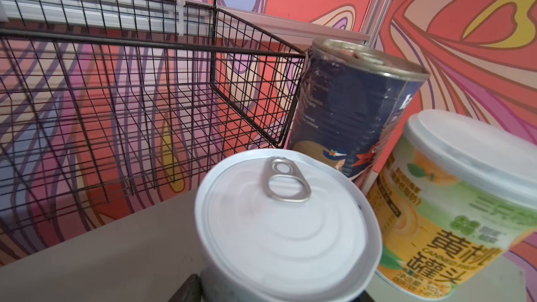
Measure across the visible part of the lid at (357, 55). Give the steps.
Physical size ≈ 6.9 cm
Edge pixels: (312, 41), (427, 78)
Size in pixels = √((427 − 312)² + (78 − 41)²) = 121 px
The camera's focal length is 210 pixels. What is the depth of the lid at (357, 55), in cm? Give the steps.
Depth = focal length × physical size ÷ size in pixels = 210 × 6.9 ÷ 121 = 12.0 cm
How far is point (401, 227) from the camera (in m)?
0.12
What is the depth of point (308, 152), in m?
0.15
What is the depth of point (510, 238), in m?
0.10
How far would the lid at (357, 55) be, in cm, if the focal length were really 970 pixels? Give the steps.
Depth = focal length × physical size ÷ size in pixels = 970 × 6.9 ÷ 121 = 55.3 cm
